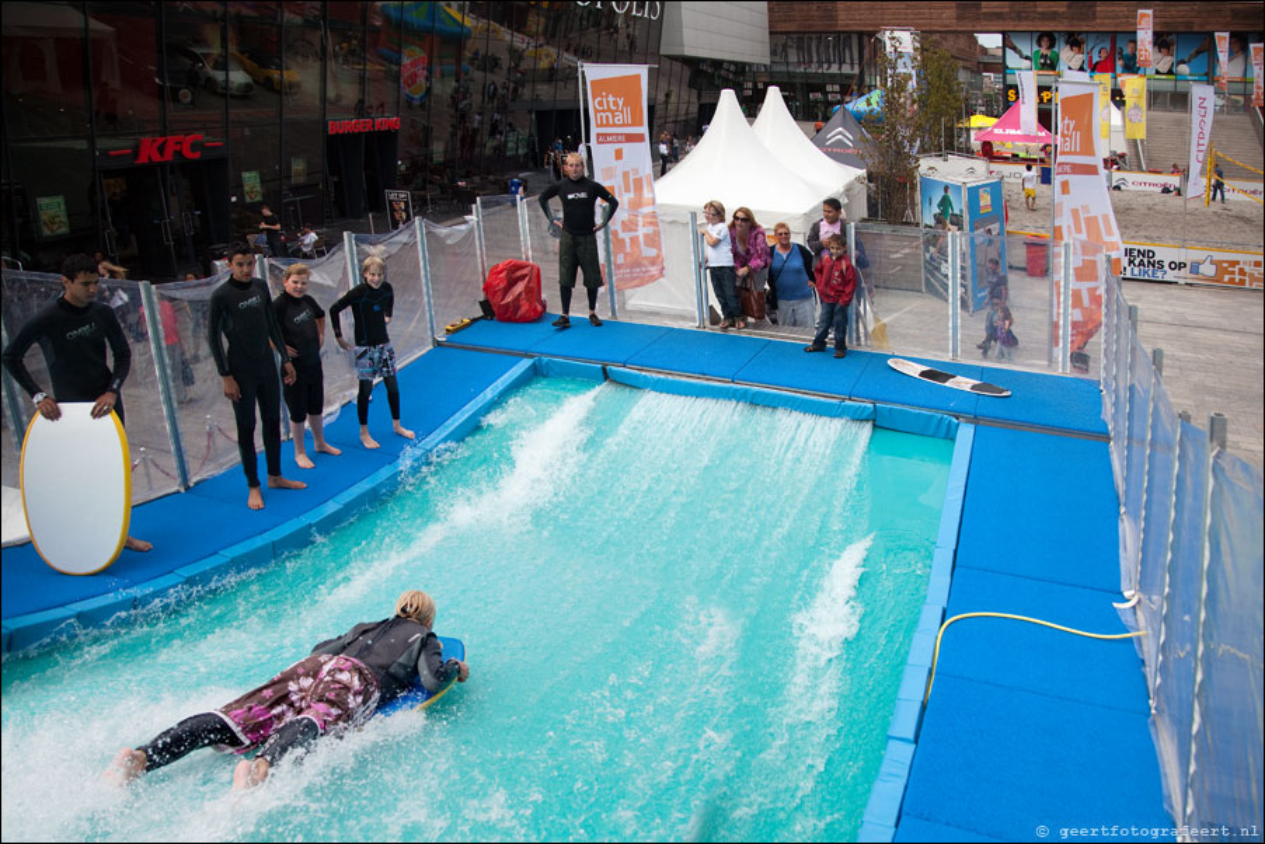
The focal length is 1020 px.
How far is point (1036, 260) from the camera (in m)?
10.195
